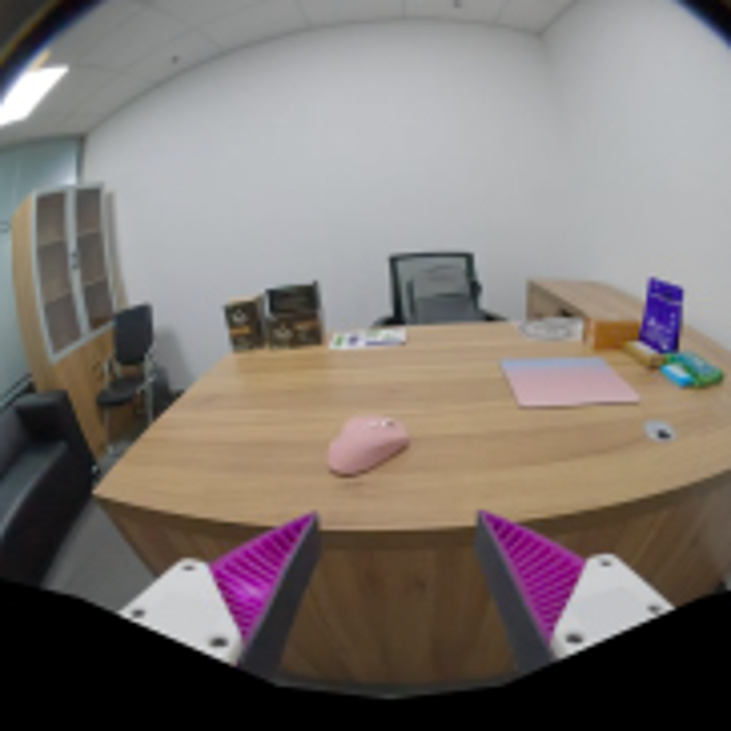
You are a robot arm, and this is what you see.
Measure the black office chair at x=435, y=287 to pixel x=532, y=287, straight line. Use centimeters. Answer in JSON.
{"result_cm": 51.0}
Measure pixel x=471, y=178 to the wooden desk at x=222, y=447, straight line. Use centimeters. Answer in JSON.
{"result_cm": 199.4}
Measure the pink mouse mat at x=572, y=387 to the purple box at x=664, y=315, straight line. Use centimeters. Answer in JSON.
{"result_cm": 40.9}
Measure pixel x=504, y=455 to pixel x=118, y=411, straight line. Use centimeters. Answer in JSON.
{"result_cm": 268.6}
Measure pixel x=375, y=475 to pixel x=431, y=500, straight line. Use centimeters. Answer in JSON.
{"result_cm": 8.5}
Estimate the extra distance from the camera to the black office chair at x=435, y=287 compared with the purple box at x=664, y=315. Use centimeters. Answer in JSON.
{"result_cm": 93.4}
In this picture, how far from the camera is the pink mouse mat at x=572, y=387 in centimeters? Answer in JSON.
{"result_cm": 57.8}
